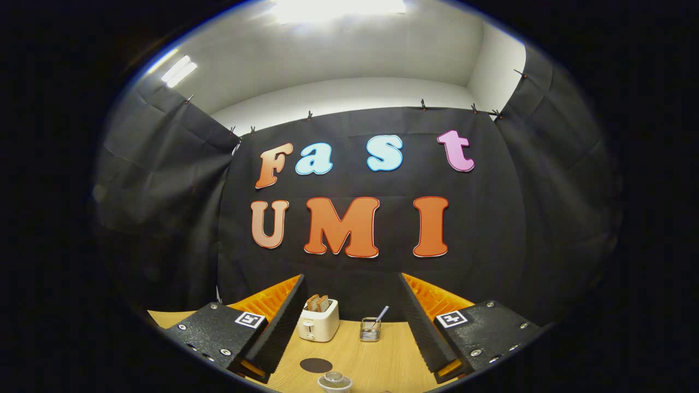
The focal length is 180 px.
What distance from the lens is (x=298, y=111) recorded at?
151.8 centimetres

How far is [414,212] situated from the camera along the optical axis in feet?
2.303

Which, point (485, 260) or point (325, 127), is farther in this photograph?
point (325, 127)

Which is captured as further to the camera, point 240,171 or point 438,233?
point 240,171

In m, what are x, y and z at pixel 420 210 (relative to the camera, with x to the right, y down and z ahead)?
(0.272, 0.033, 0.699)

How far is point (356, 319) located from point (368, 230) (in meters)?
0.476

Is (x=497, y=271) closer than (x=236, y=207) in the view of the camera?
Yes

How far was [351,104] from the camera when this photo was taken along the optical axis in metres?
1.443

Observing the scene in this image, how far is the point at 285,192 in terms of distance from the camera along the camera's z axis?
88.1 cm

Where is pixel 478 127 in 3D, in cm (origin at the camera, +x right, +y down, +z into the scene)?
(71.0, -49.7, 74.3)

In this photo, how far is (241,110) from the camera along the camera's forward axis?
5.760ft

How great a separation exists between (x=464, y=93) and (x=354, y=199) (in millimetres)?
1950

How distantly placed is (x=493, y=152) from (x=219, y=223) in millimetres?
1729

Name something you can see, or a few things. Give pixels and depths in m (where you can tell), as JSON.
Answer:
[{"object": "bench", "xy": [377, 360]}, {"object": "small wire-mesh holder", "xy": [370, 329]}, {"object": "cream toaster", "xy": [318, 322], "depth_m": 0.438}, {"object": "coaster", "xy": [316, 365]}]

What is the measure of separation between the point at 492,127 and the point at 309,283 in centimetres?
138.4

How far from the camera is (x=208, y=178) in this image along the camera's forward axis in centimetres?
92.2

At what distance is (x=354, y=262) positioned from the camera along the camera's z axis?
0.702 m

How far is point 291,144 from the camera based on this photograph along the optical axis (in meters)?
0.991
